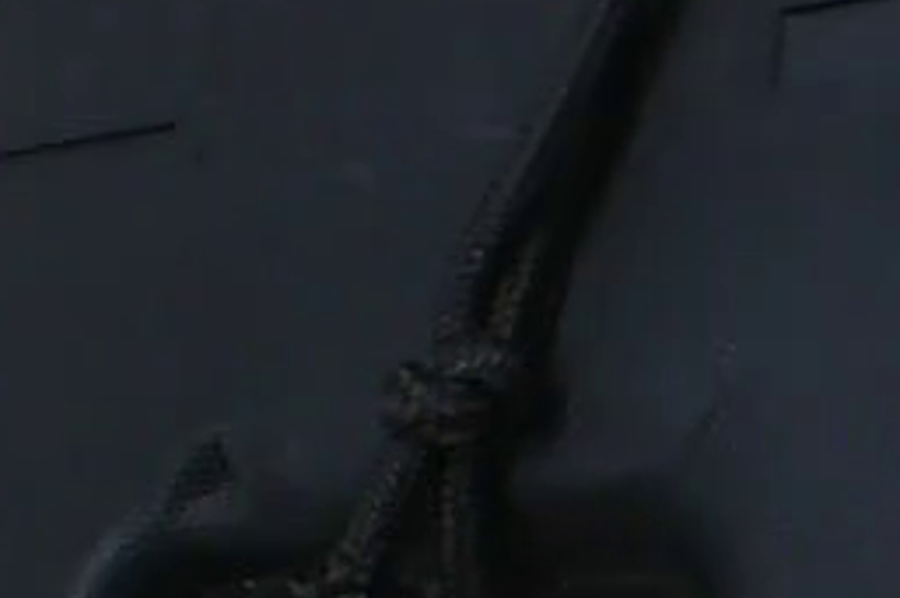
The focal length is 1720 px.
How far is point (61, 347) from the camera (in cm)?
28.8
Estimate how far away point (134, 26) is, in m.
0.304
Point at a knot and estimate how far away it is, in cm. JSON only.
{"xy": [453, 396], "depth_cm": 22.6}
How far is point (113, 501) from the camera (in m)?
0.270
